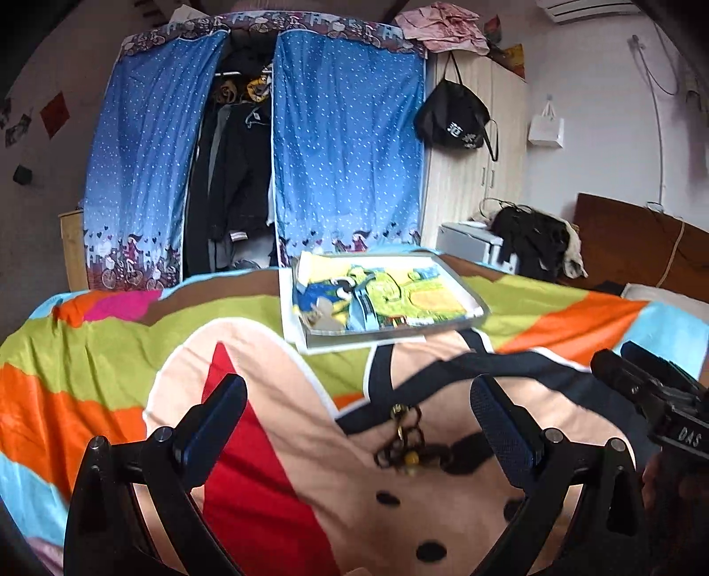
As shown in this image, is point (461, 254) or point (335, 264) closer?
point (335, 264)

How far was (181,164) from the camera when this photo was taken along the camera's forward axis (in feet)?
2.677

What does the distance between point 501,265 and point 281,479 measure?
103.3cm

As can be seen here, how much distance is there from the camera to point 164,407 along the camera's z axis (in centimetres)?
27.0

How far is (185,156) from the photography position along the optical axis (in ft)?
2.658

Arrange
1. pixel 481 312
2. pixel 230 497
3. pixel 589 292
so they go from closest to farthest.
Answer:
pixel 230 497 < pixel 481 312 < pixel 589 292

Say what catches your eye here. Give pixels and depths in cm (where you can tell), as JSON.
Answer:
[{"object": "blue fabric wardrobe", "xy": [345, 146], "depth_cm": 101.7}, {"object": "cartoon-print blanket", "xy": [111, 346]}, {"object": "yellow bead", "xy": [411, 459], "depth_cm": 28.6}, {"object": "small white cabinet", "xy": [469, 242], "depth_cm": 103.2}, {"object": "shallow metal tray", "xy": [481, 313], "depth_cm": 46.0}, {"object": "black bag", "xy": [456, 120], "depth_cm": 89.4}]

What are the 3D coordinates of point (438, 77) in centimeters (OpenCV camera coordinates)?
(40.1, -106.8, 94.7)

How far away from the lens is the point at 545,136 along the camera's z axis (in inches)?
41.64

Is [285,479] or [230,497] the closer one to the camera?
[230,497]

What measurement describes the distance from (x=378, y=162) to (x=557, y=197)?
40.88 inches

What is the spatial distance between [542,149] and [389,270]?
4.657 feet

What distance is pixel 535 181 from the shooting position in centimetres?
125.6

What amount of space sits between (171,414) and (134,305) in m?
0.383

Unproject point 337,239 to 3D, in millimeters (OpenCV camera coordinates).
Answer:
(-78, -256, 1154)

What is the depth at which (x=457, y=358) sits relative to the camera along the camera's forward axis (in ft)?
1.413

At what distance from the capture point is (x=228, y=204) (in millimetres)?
995

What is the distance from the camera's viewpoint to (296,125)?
0.919 m
